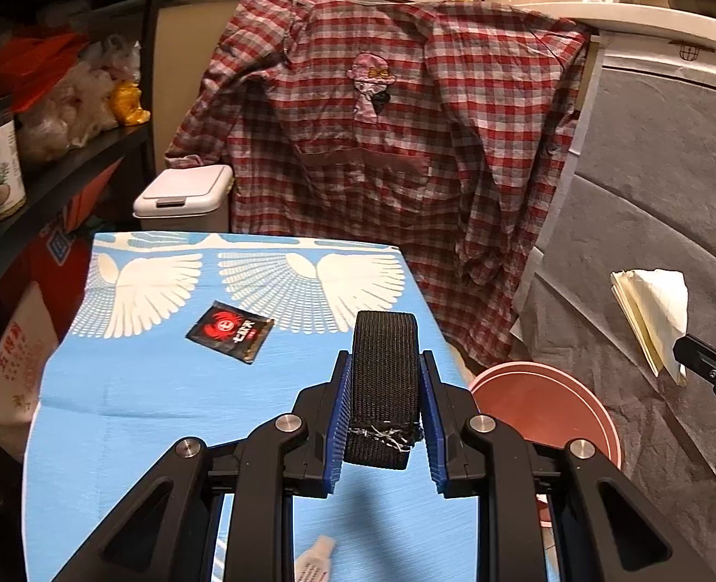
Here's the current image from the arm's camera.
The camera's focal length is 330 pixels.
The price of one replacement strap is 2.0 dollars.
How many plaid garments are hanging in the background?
One garment.
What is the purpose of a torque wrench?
A torque wrench is used to tighten fasteners to a specified torque.
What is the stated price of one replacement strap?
2.0 dollars.
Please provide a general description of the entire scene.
A black gripper holds a dark, woven item above a table with a blue and white patterned covering, on which a small black and red packet lies. A red checked garment hangs behind the table, near a lidded bin and a reddish round basin. A cluttered dark shelf stands on the left, and grey sheeting covers the area on the right.
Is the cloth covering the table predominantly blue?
Yes, the cloth covering the table is predominantly blue.
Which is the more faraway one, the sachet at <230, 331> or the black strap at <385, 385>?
sachet
